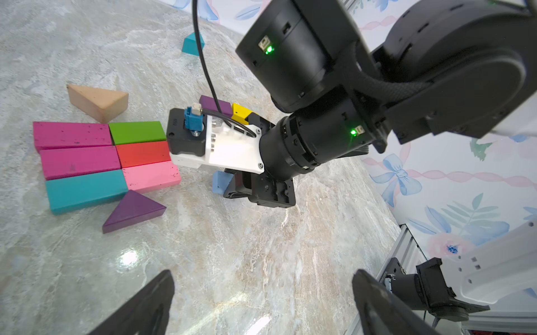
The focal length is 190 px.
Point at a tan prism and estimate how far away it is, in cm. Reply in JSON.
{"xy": [99, 102], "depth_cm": 22.1}
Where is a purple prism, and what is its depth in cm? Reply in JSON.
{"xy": [132, 210], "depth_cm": 19.3}
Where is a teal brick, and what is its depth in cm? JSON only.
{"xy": [85, 189], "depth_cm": 19.1}
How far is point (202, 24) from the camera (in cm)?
46.7
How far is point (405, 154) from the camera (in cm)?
62.0
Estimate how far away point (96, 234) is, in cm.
19.2
